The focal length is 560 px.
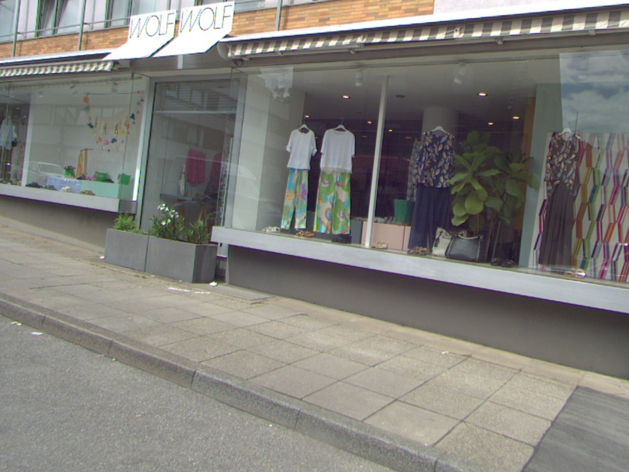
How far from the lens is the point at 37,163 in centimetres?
1236

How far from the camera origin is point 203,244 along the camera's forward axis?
822cm

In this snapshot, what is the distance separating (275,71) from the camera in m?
7.68

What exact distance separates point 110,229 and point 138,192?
921 millimetres

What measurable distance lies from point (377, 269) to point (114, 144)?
729 centimetres

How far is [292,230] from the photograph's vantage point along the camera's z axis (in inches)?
322

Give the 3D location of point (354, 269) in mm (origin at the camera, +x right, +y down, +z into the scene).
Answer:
(497, 393, 6837)

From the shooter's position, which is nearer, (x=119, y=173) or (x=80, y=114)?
(x=119, y=173)

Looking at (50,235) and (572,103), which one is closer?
(572,103)

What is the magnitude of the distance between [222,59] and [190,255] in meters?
2.64

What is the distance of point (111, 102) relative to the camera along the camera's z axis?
11840 millimetres

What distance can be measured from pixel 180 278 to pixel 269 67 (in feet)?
10.2

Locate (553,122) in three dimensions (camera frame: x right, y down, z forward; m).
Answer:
(2.84, -1.29, 6.42)

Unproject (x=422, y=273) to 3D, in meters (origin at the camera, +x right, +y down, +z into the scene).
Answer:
(1.16, 0.39, 5.99)

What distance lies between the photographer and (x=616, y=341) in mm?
5092

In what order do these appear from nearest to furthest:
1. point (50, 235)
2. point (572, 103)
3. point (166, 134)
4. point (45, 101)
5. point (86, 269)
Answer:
point (572, 103) → point (86, 269) → point (166, 134) → point (50, 235) → point (45, 101)

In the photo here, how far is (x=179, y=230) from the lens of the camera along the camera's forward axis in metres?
8.22

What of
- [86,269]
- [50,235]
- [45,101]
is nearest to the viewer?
[86,269]

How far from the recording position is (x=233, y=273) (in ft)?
26.7

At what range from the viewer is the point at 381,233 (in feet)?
23.9

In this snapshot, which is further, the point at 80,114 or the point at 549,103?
the point at 80,114

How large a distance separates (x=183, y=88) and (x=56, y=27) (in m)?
8.77

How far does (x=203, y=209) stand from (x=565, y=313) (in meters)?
6.21
